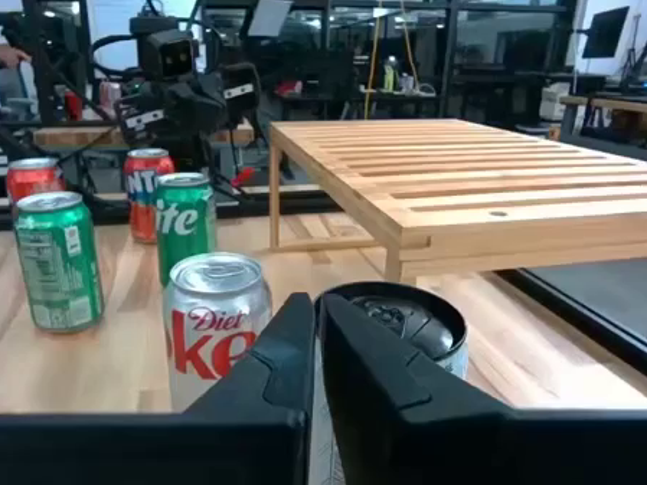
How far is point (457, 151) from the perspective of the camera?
0.44 meters

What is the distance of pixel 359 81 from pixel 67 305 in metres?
3.94

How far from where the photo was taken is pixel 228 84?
0.56 m

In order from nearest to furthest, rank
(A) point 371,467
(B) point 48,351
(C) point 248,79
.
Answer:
(A) point 371,467 → (B) point 48,351 → (C) point 248,79

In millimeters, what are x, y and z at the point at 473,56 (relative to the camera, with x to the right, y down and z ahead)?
(1315, -1643, 4238)

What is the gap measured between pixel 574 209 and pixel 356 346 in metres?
0.24

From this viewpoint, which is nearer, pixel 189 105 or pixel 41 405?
pixel 41 405

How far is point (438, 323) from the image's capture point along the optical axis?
0.586 ft

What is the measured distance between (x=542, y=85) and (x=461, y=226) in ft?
15.12

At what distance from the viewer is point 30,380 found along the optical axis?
0.37 m

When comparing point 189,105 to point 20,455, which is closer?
point 20,455

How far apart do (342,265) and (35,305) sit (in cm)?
35.3

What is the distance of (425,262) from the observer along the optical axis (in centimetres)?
25.1

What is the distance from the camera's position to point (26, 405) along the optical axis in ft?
1.14

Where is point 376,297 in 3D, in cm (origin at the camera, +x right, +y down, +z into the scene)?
(2.1, 2.2, 19.0)

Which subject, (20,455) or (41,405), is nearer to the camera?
(20,455)

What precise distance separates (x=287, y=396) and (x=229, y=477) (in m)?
0.03

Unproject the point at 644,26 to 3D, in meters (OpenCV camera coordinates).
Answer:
(2.558, -1.728, 3.939)

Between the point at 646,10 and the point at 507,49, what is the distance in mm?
1005

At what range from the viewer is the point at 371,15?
3.91 metres

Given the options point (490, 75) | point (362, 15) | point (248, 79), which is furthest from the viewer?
point (490, 75)

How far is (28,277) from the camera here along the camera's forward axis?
397 mm

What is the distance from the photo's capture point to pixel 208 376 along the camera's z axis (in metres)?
0.26
